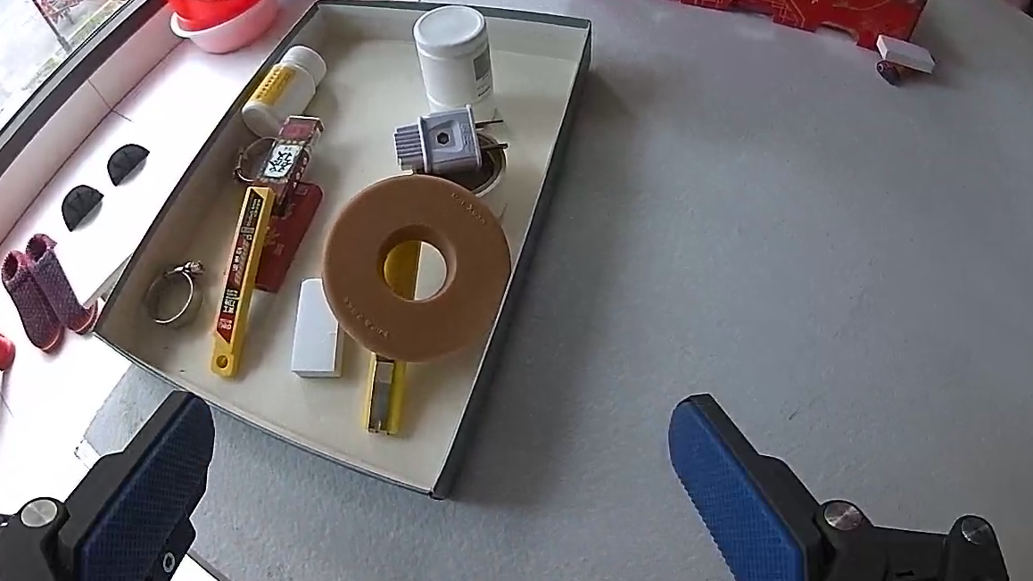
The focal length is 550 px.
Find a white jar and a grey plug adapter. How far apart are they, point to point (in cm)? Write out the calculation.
White jar: at (453, 54), depth ≈ 27.2 cm
Grey plug adapter: at (438, 139), depth ≈ 26.6 cm
Difference in the image plane ≈ 4.7 cm
Depth difference = 27.2 - 26.6 = 0.6 cm
Distance = sqrt(difference in the image plane^2 + depth difference^2) = sqrt(4.7^2 + 0.6^2) = 4.7 cm
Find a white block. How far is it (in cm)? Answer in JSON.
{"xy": [318, 329], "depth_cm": 26.3}
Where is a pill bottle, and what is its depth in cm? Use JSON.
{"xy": [284, 88], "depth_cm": 33.1}
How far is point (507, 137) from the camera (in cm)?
32.0
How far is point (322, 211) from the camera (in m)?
0.311
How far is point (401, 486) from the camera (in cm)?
20.8
